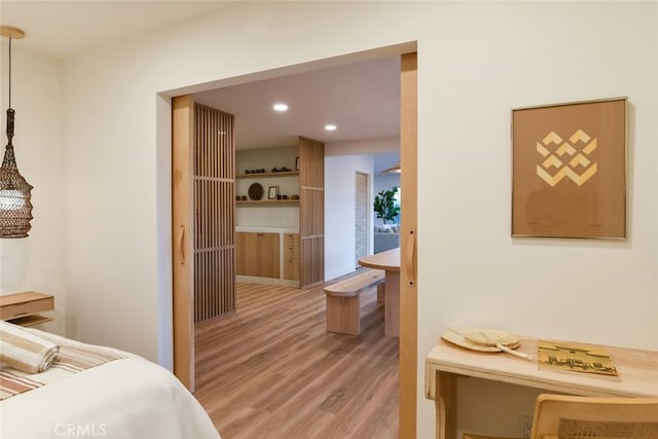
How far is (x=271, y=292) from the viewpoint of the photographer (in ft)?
19.7

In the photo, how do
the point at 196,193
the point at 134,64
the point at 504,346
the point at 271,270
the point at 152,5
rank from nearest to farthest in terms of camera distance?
the point at 504,346, the point at 152,5, the point at 134,64, the point at 196,193, the point at 271,270

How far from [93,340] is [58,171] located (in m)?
1.38

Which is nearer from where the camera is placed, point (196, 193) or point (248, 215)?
point (196, 193)

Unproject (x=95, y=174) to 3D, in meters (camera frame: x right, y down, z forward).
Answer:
(-1.78, -0.35, 2.85)

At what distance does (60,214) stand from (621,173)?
3666mm

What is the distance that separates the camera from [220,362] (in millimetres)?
3215

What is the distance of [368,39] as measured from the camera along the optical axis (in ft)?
6.05

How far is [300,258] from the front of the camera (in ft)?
20.5

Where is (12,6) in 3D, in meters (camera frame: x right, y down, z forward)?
(-1.86, -1.25, 2.20)

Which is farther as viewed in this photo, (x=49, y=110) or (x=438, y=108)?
(x=49, y=110)

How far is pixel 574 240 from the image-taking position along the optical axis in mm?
1480

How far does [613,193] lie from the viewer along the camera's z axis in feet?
4.63

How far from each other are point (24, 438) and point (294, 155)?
19.8ft

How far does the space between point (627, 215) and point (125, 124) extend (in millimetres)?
2940

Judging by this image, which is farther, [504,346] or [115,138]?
[115,138]

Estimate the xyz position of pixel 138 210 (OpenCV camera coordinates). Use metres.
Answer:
(-1.34, -0.06, 2.62)

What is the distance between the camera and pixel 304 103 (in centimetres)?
416

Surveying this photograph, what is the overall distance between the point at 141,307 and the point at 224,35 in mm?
1903

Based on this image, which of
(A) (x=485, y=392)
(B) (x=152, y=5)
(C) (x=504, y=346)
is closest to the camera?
(C) (x=504, y=346)

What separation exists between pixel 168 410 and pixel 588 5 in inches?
84.2

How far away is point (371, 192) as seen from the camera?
353 inches

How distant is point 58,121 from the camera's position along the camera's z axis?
3010 mm
